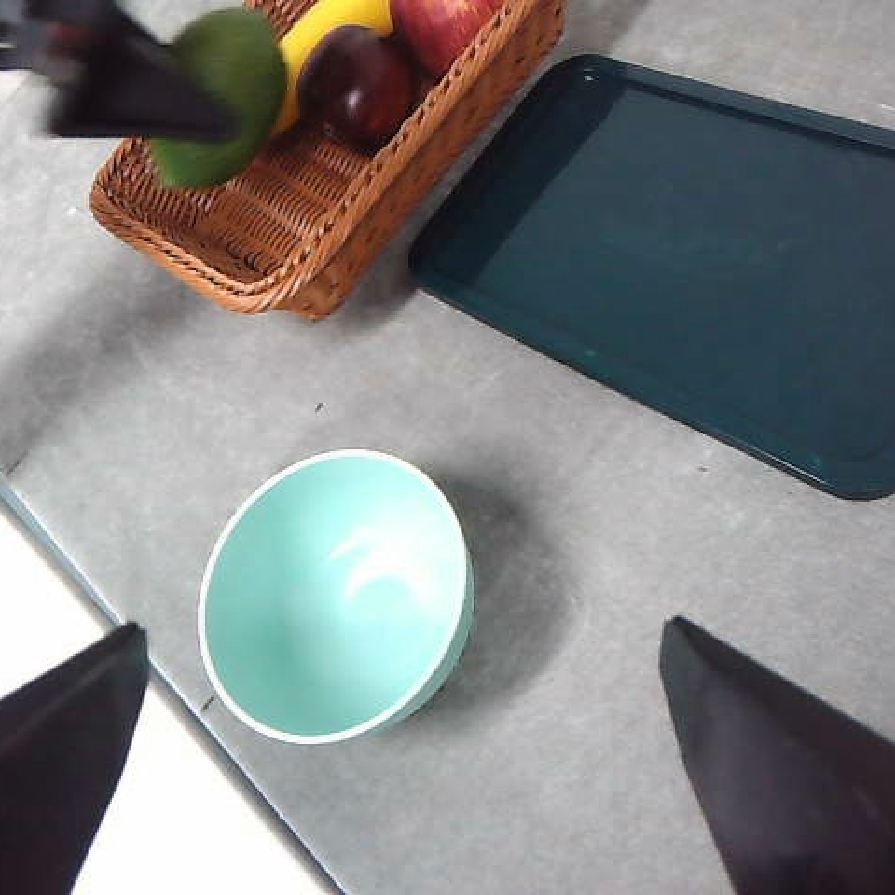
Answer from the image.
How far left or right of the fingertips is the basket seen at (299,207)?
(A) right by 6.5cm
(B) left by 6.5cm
B
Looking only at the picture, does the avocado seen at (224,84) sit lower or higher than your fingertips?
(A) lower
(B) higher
B
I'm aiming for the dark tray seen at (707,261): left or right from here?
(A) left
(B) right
B
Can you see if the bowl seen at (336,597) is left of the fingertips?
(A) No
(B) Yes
B
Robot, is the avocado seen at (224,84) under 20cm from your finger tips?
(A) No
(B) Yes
A
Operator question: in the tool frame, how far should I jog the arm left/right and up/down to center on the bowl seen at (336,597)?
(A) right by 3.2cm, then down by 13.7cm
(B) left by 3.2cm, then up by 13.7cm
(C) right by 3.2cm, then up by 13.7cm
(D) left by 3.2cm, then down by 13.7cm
D
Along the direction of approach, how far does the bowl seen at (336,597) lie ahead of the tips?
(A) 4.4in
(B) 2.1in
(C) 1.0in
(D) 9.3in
D
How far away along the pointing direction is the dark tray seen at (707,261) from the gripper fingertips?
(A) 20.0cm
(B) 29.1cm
B
